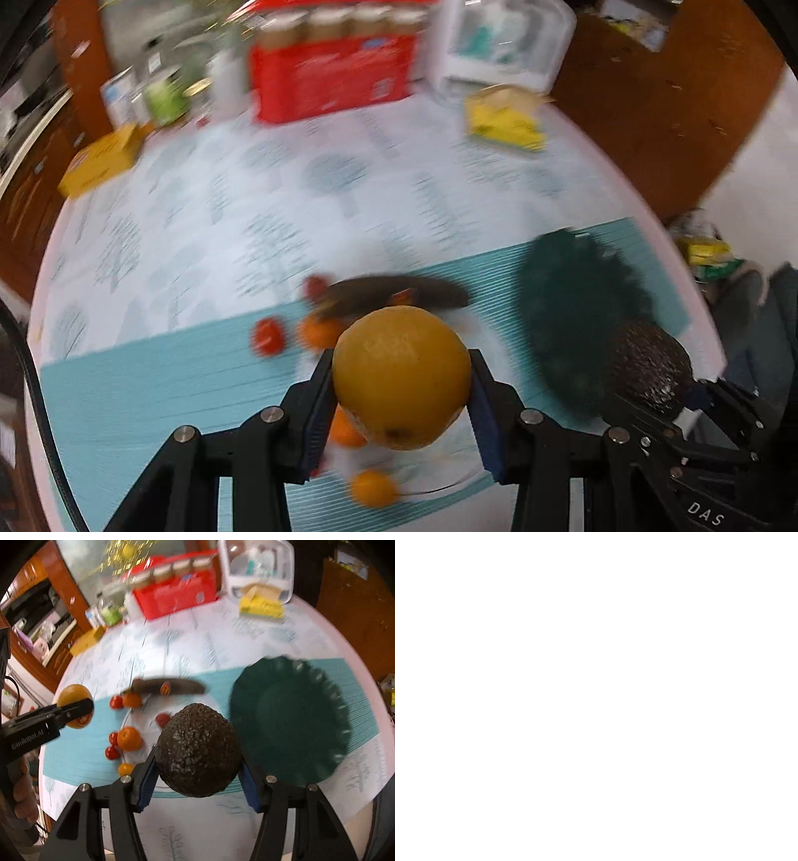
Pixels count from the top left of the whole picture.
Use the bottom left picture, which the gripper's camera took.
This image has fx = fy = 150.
Query: What is the depth value of the surface at <74, 673>?
Result: about 44.9 centimeters
Query: distance from the teal placemat seen at <74, 750> to the yellow packet seen at <261, 605>?
Result: about 63.7 centimeters
Query: Work out which of the dark bumpy avocado seen at <199, 752> and the dark long fruit seen at <172, 685> is closer to the camera.
Result: the dark bumpy avocado
Query: Is it the empty dark green scalloped plate seen at <289, 720> or the yellow packet seen at <261, 605> that's farther from the camera?
Result: the yellow packet
Query: Camera distance of the teal placemat seen at <74, 750>?
Result: about 28.1 centimeters
